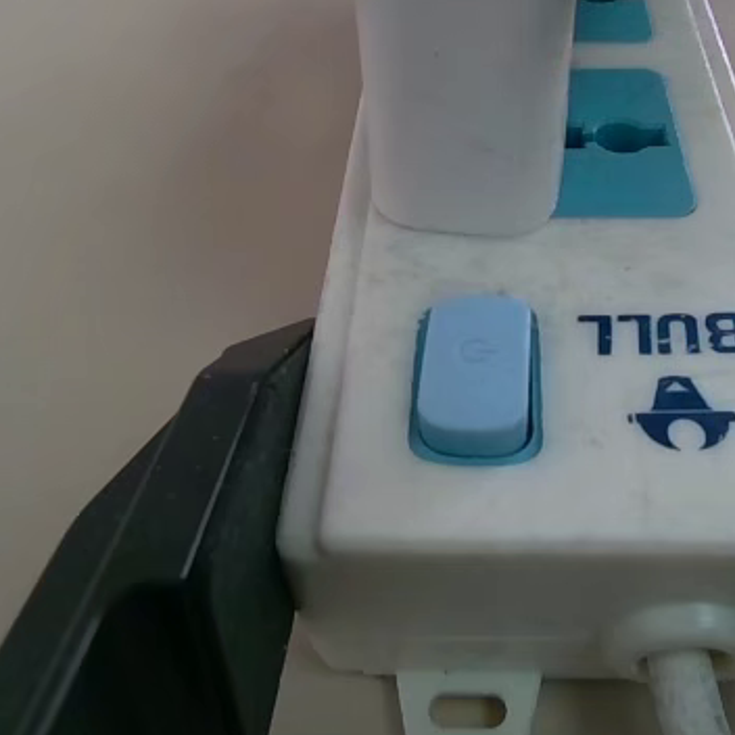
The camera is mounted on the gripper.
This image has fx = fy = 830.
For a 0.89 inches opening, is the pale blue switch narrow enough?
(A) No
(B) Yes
B
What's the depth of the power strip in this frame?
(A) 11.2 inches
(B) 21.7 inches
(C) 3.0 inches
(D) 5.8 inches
C
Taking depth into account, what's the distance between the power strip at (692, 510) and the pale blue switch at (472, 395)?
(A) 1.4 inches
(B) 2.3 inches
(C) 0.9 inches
C
